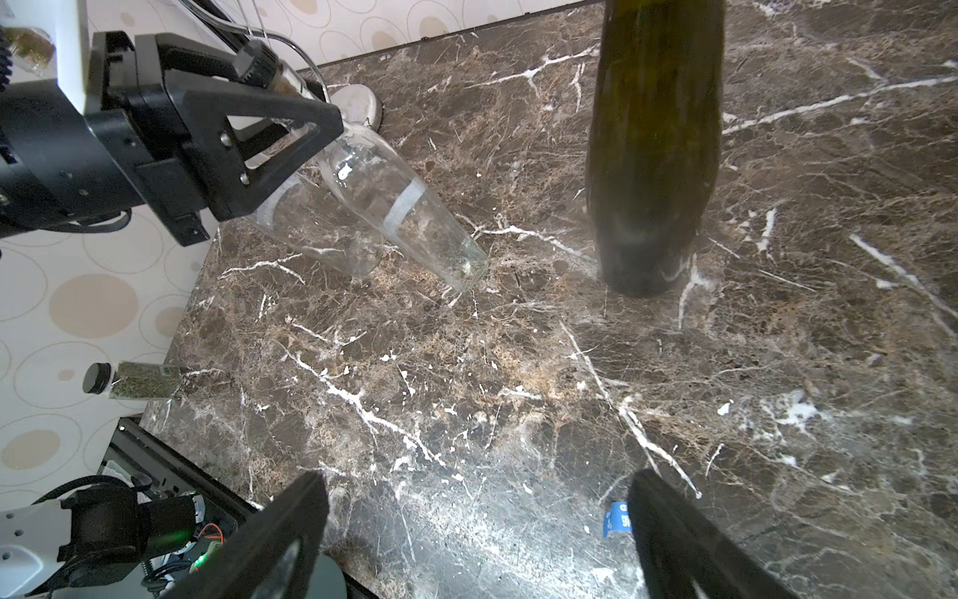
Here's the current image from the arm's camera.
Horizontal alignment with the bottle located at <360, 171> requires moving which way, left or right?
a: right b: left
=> b: left
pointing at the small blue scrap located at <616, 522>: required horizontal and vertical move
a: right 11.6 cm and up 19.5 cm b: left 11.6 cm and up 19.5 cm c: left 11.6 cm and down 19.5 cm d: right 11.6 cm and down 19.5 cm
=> d: right 11.6 cm and down 19.5 cm
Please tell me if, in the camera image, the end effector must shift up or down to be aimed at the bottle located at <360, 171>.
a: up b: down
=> a: up
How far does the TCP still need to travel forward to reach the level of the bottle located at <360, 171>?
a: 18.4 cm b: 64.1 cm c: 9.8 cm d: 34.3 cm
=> a: 18.4 cm
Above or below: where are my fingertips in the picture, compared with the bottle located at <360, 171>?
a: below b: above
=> a: below
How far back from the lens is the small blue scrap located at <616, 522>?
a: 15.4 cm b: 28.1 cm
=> b: 28.1 cm
